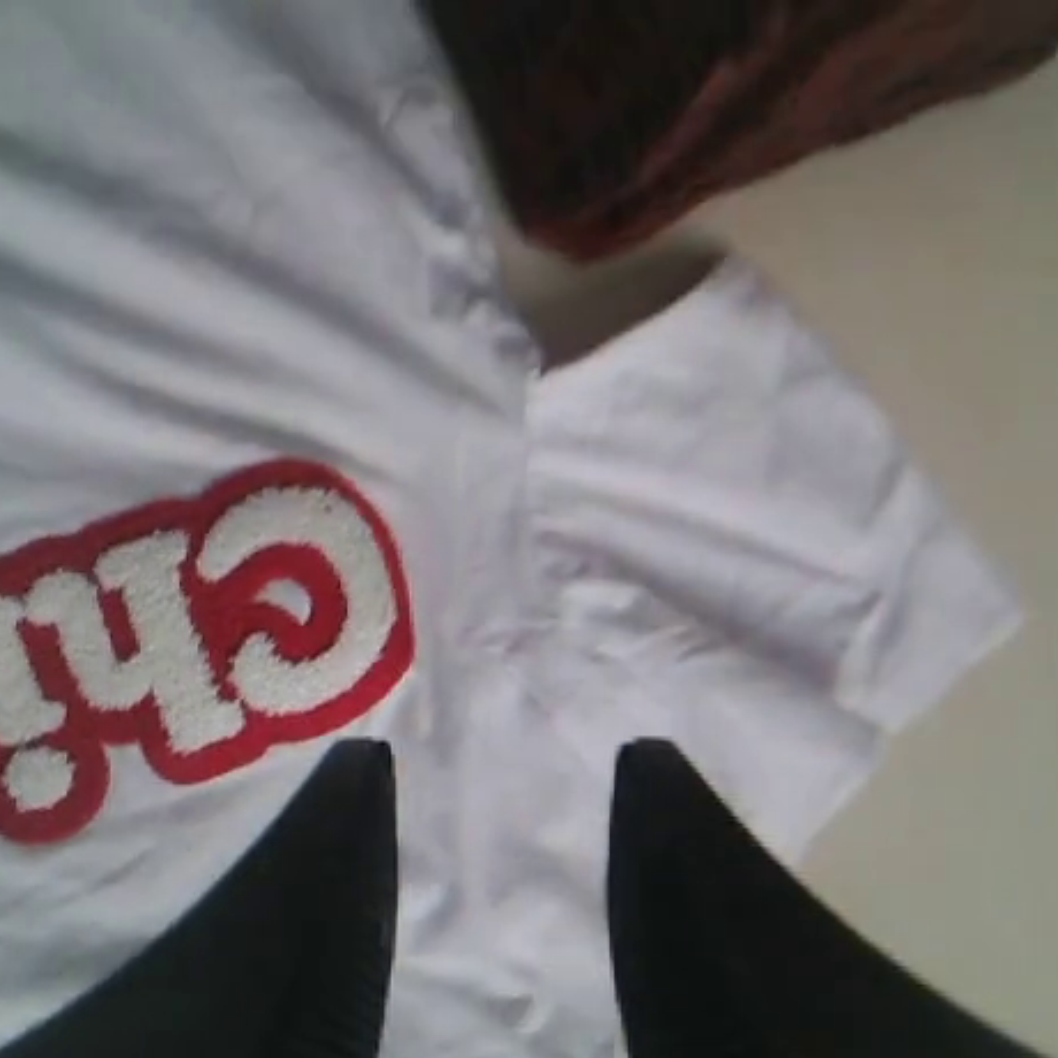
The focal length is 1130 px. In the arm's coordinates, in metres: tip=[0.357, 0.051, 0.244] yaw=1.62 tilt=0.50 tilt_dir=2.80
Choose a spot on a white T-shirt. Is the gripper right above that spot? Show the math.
White T-shirt: at (185, 477)
Spot straight below the gripper: (333, 685)
Offset right in the picture: about -0.048 m
Offset up in the picture: about 0.063 m
Picture right, in the arm's axes = (cos(yaw), sin(yaw)) = (cos(1.62), sin(1.62)) = (-0.049, 0.999)
Picture up, in the arm's axes = (-sin(yaw), cos(yaw)) = (-0.999, -0.049)
Move = offset right * picture right + offset up * picture up = -0.048 * (-0.049, 0.999) + 0.063 * (-0.999, -0.049) = (-0.061, -0.051) m
New position = tip + move = (0.357, 0.051) + (-0.061, -0.051) = (0.296, 0.000) m
Distance to move = sqrt((-0.061)^2 + (-0.051)^2) = 0.080 m
Lined up (within 0.02 m)? 0.080 >= 0.02, so no
